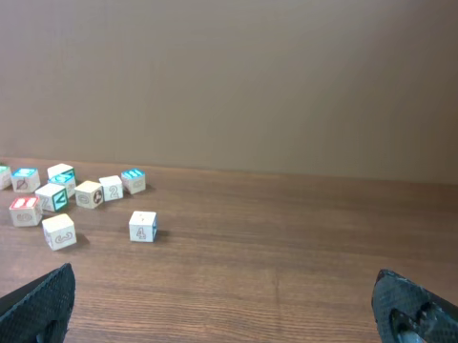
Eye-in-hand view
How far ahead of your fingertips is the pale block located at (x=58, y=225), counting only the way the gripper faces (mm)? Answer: Approximately 247 millimetres
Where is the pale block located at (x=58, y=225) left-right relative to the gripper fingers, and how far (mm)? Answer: 208 millimetres left
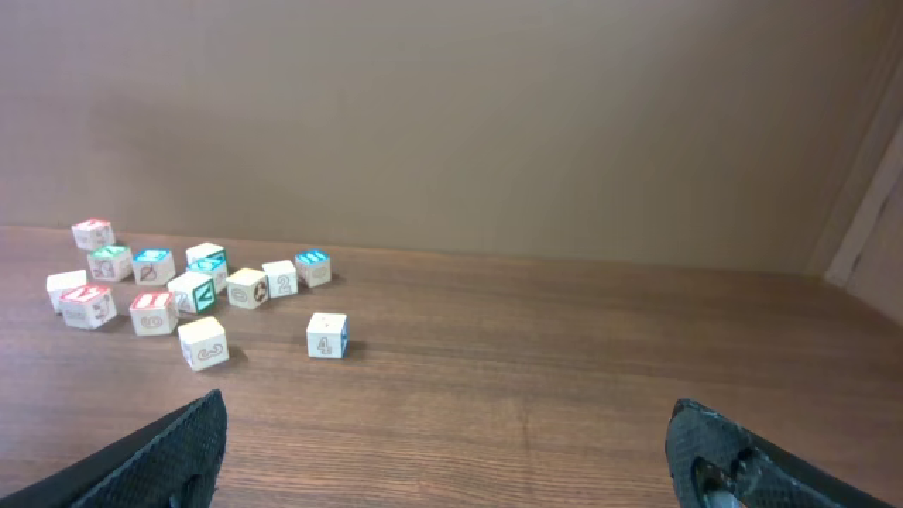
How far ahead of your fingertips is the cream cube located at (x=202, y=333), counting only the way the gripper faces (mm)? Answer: Approximately 247 millimetres
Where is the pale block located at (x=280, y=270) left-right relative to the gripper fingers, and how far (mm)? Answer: 184 millimetres left
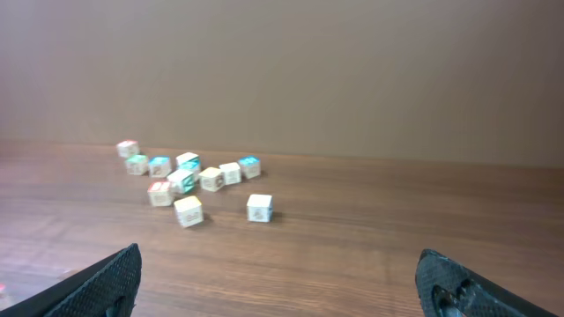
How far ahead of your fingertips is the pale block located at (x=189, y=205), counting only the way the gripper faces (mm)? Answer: Approximately 270 millimetres
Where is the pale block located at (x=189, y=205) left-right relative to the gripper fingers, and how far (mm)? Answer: 131 millimetres left
